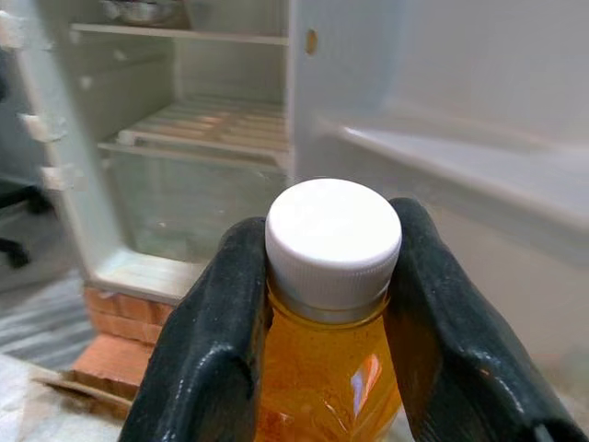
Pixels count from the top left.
Between pixel (181,261) and the white screw cap near (333,237), the greater distance from the camera belongs to pixel (181,261).
In this photo, of pixel (383,86) and pixel (142,294), the more distant one is pixel (142,294).
Pixel (295,188) appears at a camera distance of 8 cm.
From the viewpoint of this photo, pixel (85,222) is 63 cm away.
The depth of pixel (424,18) is 25 cm.
